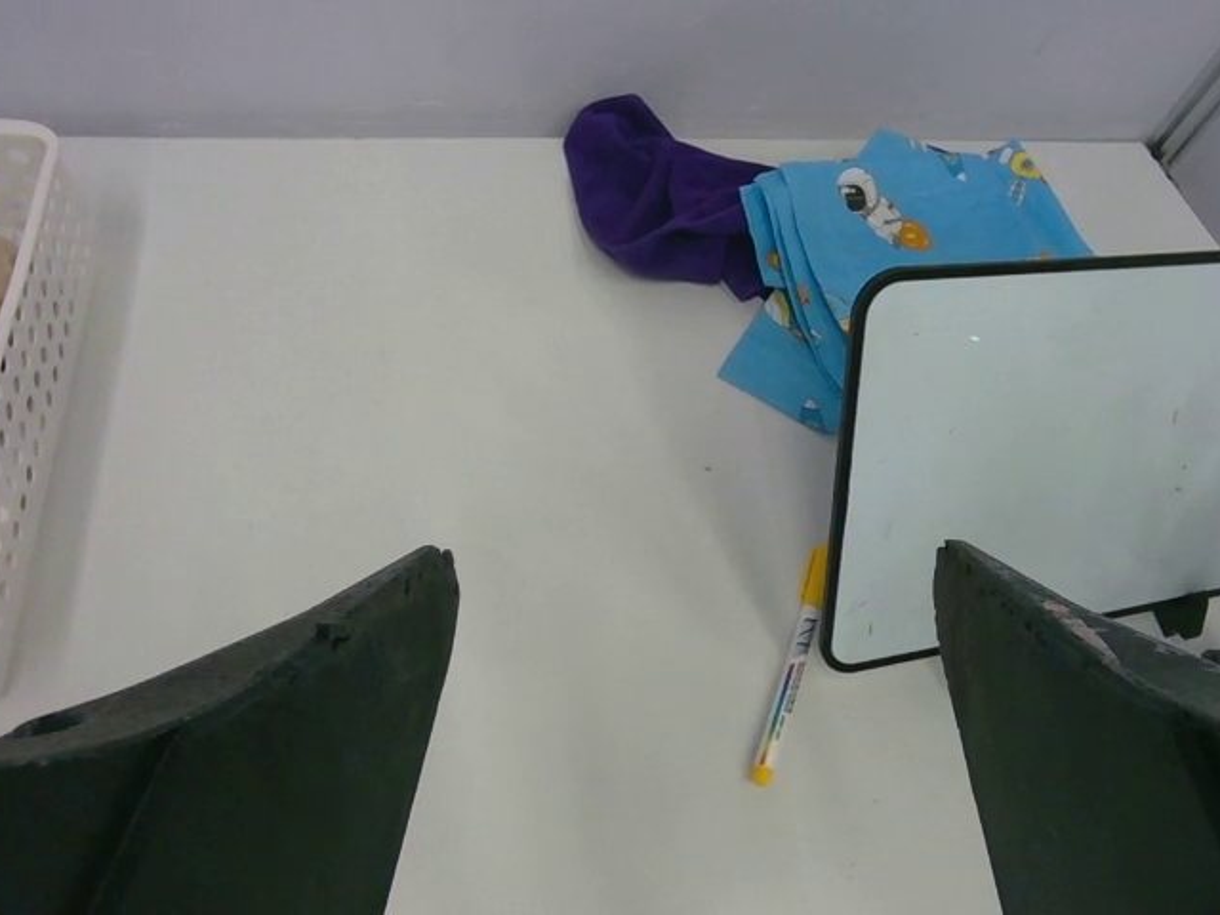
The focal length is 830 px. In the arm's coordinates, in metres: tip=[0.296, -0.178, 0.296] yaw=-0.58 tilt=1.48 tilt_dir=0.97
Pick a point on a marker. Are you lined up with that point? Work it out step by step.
Marker: pixel (788, 687)
Going straight down, the gripper lands at: (571, 836)
Offset right in the image ≈ 0.106 m
Offset up in the image ≈ 0.075 m
Image right, in the arm's axes = (cos(yaw), sin(yaw)) = (cos(-0.58), sin(-0.58)) = (0.836, -0.548)
Image up, in the arm's axes = (-sin(yaw), cos(yaw)) = (0.548, 0.836)
Move = offset right × image right + offset up × image up = 0.106 × (0.836, -0.548) + 0.075 × (0.548, 0.836) = (0.130, 0.005) m
Goal = tip + move = (0.296, -0.178) + (0.130, 0.005) = (0.426, -0.173) m
Distance to move = √(0.130² + 0.005²) = 0.130 m
Lined up (within 0.02 m)? 0.130 ≥ 0.02, so no
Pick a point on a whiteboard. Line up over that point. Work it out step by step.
Whiteboard: pixel (1091, 395)
Going straight down, the gripper lands at: (571, 836)
Offset right in the image ≈ 0.224 m
Offset up in the image ≈ 0.180 m
Image right, in the arm's axes = (cos(yaw), sin(yaw)) = (cos(-0.58), sin(-0.58)) = (0.836, -0.548)
Image up, in the arm's axes = (-sin(yaw), cos(yaw)) = (0.548, 0.836)
Move = offset right × image right + offset up × image up = 0.224 × (0.836, -0.548) + 0.180 × (0.548, 0.836) = (0.286, 0.028) m
Goal = tip + move = (0.296, -0.178) + (0.286, 0.028) = (0.582, -0.150) m
Distance to move = √(0.286² + 0.028²) = 0.287 m
Lined up to begin with (within 0.02 m)? 0.287 ≥ 0.02, so no
